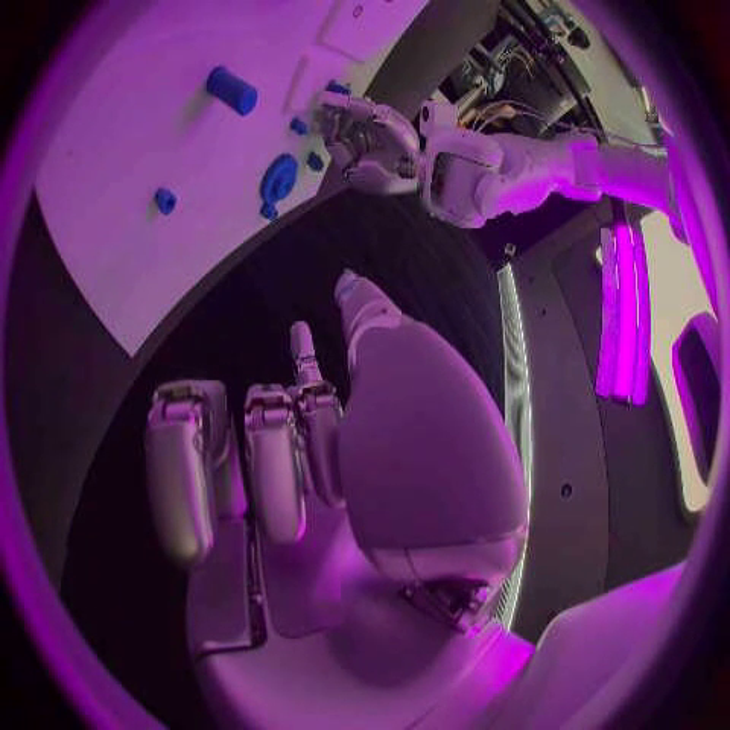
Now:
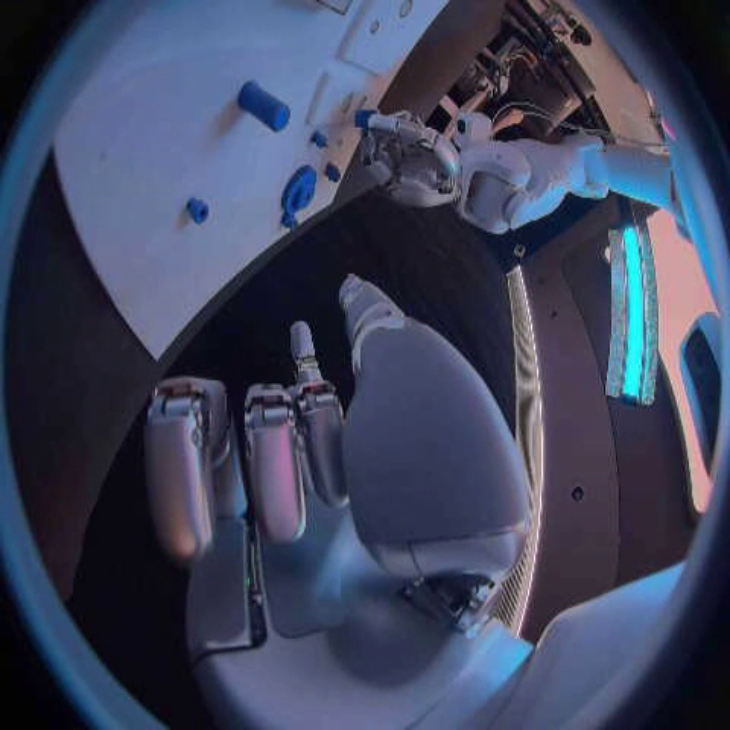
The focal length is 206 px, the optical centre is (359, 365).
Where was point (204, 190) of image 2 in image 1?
[173, 180]
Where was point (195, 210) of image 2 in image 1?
[162, 201]
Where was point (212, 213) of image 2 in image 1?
[181, 204]
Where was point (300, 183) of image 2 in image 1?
[279, 172]
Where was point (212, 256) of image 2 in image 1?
[185, 248]
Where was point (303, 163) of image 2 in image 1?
[282, 151]
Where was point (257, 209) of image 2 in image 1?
[234, 199]
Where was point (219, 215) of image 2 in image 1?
[191, 206]
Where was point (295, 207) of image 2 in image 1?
[275, 197]
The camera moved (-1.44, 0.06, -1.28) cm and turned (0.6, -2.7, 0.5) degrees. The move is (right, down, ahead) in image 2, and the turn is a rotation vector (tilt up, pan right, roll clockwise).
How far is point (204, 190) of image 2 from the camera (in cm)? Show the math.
In image 1: (173, 180)
Lens distortion: too large to triangulate
Depth ≈ 11.0 cm
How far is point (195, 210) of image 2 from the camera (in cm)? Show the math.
In image 1: (162, 201)
Lens distortion: too large to triangulate
Depth ≈ 10.2 cm
